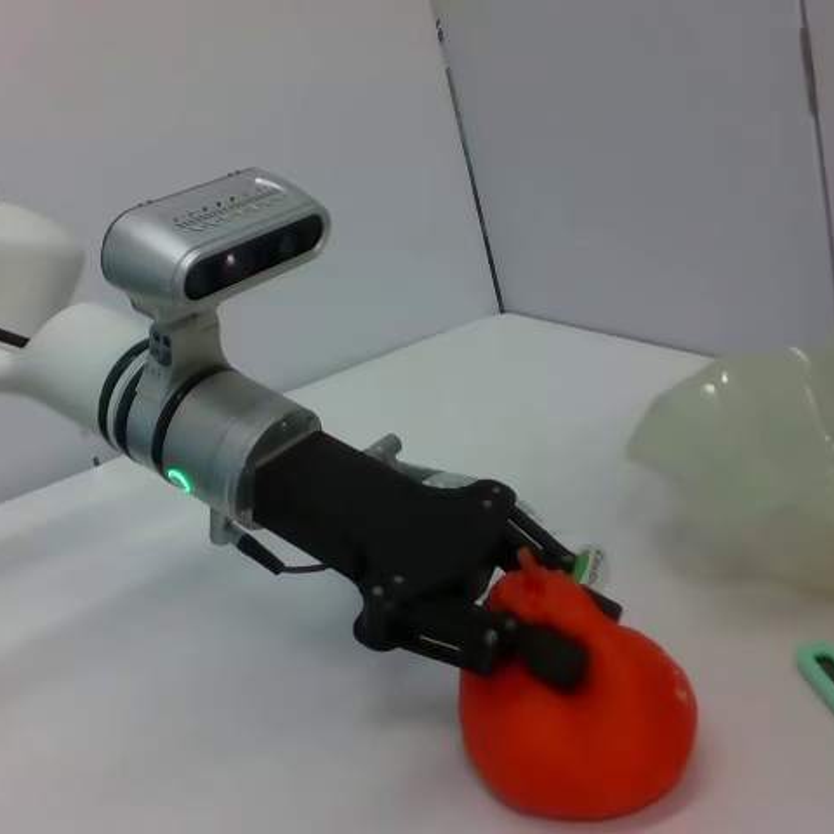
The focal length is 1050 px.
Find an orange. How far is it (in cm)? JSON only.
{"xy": [584, 728], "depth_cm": 35.8}
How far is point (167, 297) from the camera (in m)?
0.407
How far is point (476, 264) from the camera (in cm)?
99.0
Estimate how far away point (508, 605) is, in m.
0.387
